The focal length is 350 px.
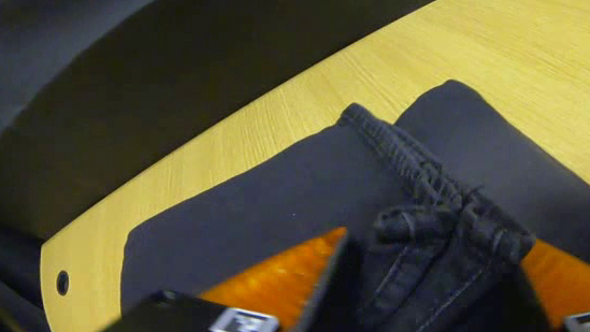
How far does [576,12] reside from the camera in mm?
219

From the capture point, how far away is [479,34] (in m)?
0.282

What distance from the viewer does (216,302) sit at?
0.102m

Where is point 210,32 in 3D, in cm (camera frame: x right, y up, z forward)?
(-10.3, 15.3, 34.6)

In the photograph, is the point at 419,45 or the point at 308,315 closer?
the point at 308,315

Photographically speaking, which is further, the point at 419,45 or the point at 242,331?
the point at 419,45

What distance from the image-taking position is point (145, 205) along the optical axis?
1.371 ft

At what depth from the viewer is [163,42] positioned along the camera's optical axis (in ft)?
1.115

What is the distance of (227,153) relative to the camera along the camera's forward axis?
0.382 metres

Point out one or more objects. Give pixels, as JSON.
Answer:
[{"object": "jeans", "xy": [433, 242]}]

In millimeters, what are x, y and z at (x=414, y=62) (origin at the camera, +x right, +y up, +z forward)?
(115, 116, 309)

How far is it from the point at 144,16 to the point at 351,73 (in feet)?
0.798

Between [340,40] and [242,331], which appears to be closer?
[242,331]

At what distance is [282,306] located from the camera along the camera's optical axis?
100 millimetres

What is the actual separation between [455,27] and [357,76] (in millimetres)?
126

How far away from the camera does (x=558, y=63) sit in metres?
0.204

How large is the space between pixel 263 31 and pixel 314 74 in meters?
0.082

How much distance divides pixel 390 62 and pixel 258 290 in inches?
11.72
